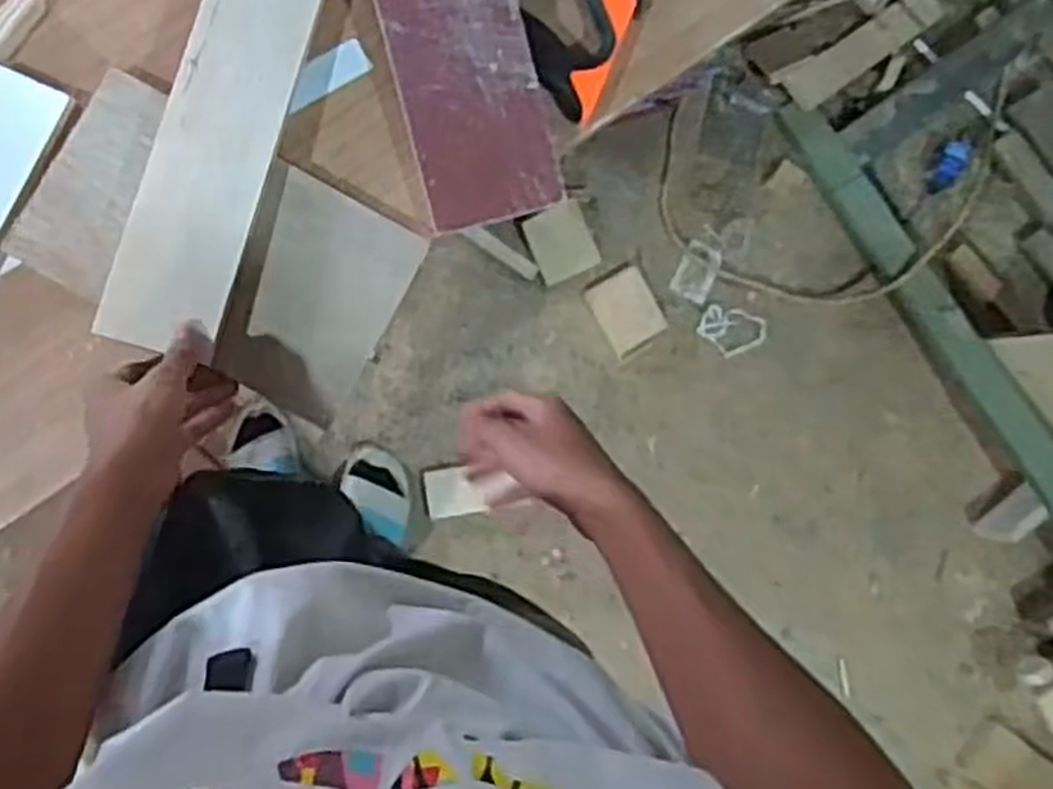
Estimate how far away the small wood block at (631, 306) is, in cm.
145.8
